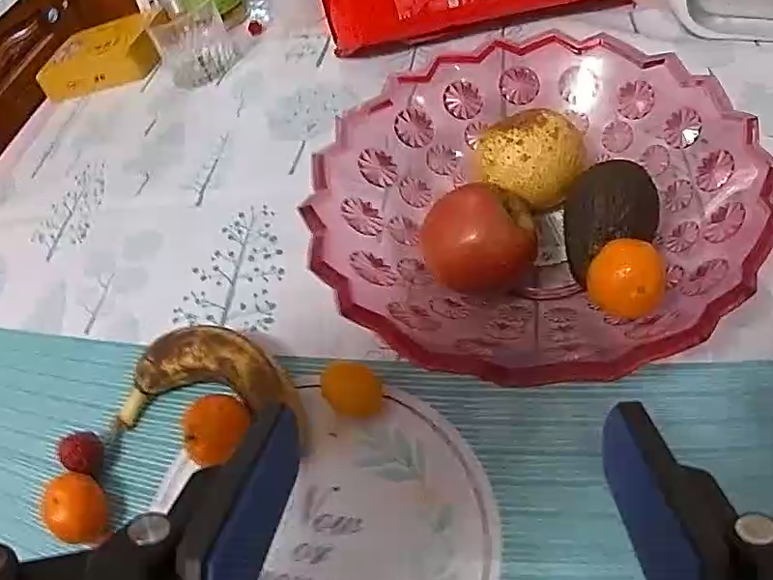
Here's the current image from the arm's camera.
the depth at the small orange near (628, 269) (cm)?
It's roughly 28 cm from the lens.

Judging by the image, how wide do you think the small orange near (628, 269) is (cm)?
Approximately 4 cm.

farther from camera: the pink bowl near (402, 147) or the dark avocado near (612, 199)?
The pink bowl lies farther out.

